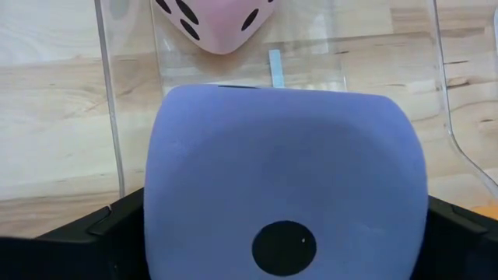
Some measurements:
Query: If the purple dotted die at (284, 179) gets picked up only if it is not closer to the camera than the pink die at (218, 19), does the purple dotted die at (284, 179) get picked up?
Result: no
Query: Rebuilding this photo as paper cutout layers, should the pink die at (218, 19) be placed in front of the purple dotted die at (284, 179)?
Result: no
